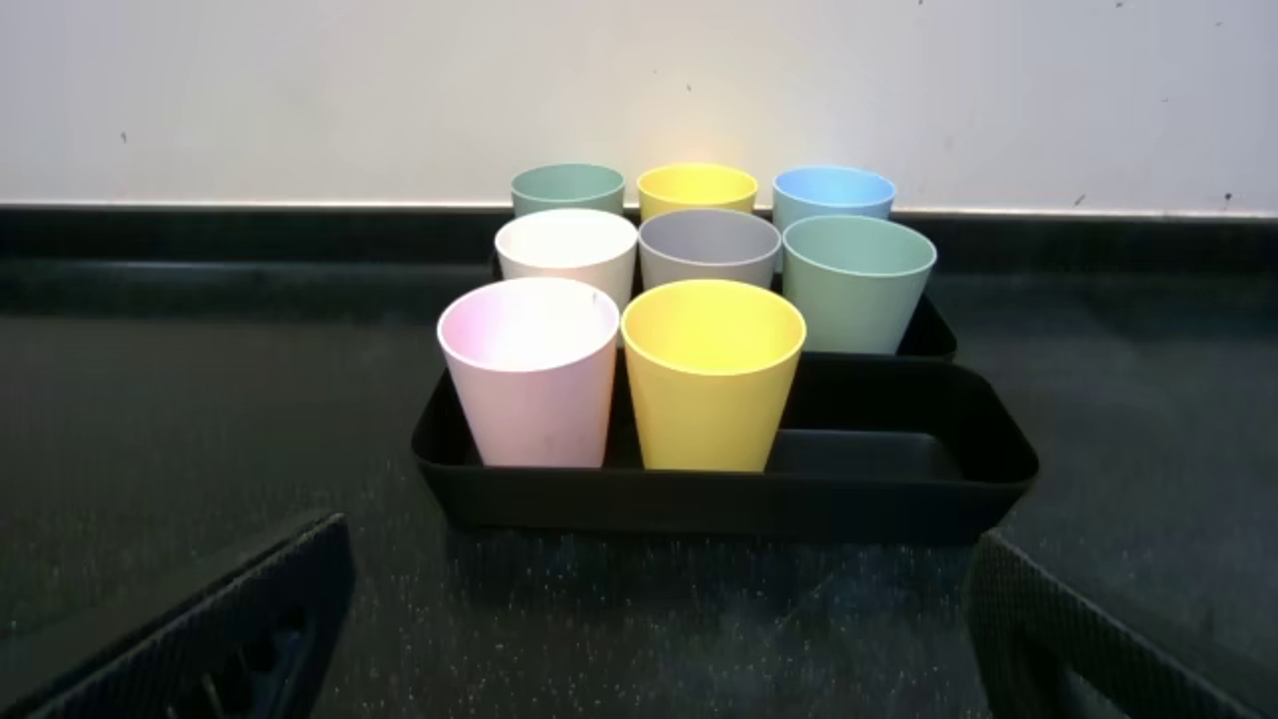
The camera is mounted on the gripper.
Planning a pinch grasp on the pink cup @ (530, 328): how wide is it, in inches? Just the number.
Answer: 2.6
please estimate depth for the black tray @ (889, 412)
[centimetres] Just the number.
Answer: 33.9
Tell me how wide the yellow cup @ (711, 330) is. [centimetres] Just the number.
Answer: 6.5
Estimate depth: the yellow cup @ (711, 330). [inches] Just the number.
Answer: 12.2
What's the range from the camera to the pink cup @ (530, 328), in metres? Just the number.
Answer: 0.305
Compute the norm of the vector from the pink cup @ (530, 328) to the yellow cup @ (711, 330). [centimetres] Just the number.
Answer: 8.6
